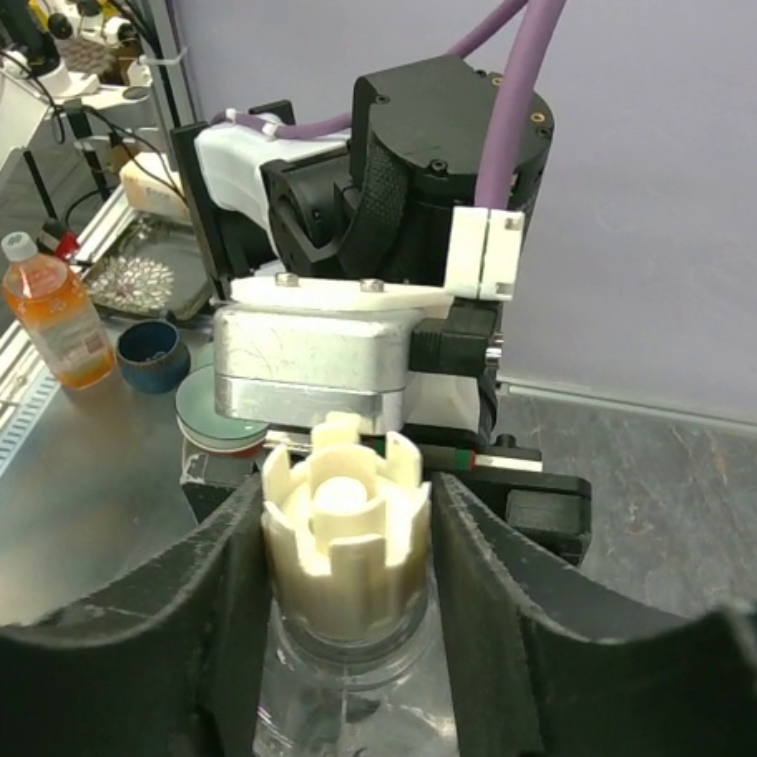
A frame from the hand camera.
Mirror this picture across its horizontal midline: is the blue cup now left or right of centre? Left
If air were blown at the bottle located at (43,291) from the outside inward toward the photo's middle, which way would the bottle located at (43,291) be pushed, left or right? Right
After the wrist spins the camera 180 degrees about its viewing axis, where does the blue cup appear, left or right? Right
